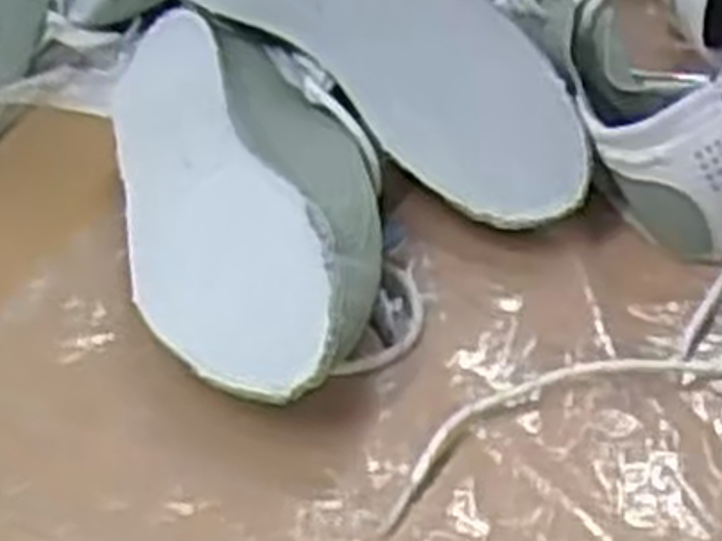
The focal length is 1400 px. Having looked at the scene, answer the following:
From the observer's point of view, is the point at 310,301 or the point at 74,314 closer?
the point at 310,301

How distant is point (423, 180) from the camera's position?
1.950ft

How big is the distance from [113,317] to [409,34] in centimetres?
16.8

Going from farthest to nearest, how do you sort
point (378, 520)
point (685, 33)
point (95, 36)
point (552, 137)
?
point (95, 36), point (685, 33), point (552, 137), point (378, 520)

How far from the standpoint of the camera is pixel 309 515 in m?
0.48

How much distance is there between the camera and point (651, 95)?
1.916ft

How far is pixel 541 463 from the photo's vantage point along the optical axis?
48.8 centimetres

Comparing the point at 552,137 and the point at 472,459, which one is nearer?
the point at 472,459

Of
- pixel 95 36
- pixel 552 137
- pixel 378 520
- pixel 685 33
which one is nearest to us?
pixel 378 520

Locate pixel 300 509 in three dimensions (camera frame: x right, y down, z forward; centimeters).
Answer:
(-2.1, 8.2, 48.5)

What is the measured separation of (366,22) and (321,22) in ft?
0.09

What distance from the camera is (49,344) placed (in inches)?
22.36

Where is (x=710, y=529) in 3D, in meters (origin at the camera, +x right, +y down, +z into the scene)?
(0.114, 0.085, 0.456)

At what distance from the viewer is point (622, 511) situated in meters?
0.47

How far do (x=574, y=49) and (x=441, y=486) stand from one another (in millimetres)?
212

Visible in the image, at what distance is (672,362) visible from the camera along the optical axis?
0.52 m

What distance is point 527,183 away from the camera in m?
0.56

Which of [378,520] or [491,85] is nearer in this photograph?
[378,520]

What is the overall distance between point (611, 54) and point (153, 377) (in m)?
0.24

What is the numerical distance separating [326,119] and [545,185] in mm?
105

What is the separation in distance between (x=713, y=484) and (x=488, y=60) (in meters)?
0.20

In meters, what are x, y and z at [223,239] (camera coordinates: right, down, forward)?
(-0.053, -0.012, 0.549)

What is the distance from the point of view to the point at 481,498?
0.48 meters
